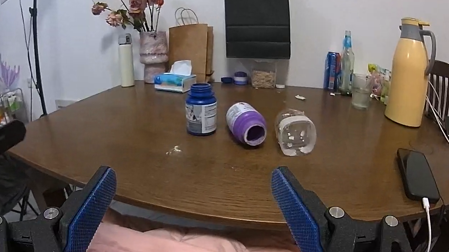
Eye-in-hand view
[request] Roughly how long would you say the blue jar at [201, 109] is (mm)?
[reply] 102 mm
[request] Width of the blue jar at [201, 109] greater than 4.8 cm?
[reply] yes
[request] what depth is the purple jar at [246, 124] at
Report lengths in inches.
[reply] 14.2 in
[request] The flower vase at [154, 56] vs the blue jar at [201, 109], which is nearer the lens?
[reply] the blue jar
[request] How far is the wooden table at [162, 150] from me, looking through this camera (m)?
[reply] 0.383 m
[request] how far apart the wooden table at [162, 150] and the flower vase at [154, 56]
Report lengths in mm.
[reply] 634 mm
